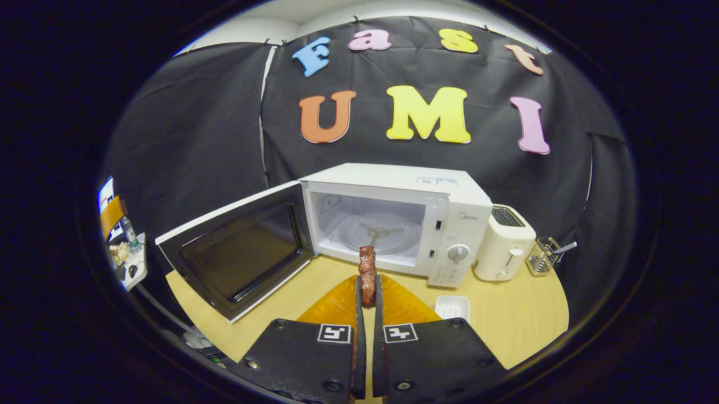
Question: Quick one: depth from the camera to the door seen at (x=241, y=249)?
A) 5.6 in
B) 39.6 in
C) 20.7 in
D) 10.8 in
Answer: D

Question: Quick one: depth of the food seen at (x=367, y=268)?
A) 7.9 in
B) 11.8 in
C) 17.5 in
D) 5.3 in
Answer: D

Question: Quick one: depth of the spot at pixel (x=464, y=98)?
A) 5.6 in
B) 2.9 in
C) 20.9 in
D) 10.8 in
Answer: C

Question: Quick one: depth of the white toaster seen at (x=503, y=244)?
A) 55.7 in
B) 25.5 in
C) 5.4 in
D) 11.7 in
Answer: D

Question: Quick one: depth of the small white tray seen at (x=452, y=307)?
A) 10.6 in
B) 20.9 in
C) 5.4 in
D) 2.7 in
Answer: A

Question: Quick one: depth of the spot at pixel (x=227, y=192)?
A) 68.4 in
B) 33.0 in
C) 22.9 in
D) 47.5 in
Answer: B

